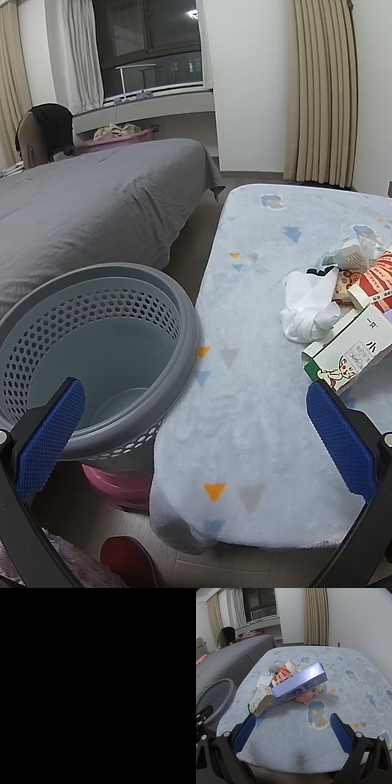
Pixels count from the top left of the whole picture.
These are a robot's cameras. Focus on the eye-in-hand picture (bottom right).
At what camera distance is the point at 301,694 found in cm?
23.5

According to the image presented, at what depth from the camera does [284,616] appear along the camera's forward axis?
1.633 m

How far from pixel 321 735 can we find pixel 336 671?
0.274 m

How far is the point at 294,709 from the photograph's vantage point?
0.780ft

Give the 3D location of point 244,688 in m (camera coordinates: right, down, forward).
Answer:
(-0.191, 0.008, 0.322)

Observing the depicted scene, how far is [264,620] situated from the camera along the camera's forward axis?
1884mm

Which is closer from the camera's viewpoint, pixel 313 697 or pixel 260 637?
pixel 313 697

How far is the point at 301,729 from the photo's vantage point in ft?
0.635

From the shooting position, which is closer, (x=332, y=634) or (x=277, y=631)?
(x=332, y=634)

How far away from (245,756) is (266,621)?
2583 mm

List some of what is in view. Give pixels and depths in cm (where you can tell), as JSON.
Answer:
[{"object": "purple box", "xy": [300, 684], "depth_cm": 19.7}, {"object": "white-green milk carton", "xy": [260, 701], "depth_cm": 19.7}, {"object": "wall", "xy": [375, 625]}, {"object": "light blue table", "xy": [352, 705], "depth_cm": 22.4}, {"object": "red-white paper cup", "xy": [285, 673], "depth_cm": 24.1}]

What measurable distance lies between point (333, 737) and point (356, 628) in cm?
101.8

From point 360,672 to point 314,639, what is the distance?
69.17 inches

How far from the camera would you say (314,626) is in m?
1.612

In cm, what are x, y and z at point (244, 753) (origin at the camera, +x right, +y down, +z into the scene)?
(-11.3, 15.2, 14.7)

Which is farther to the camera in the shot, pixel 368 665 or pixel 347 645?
pixel 347 645

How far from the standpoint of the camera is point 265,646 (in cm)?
103.3

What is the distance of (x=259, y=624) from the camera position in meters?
1.936
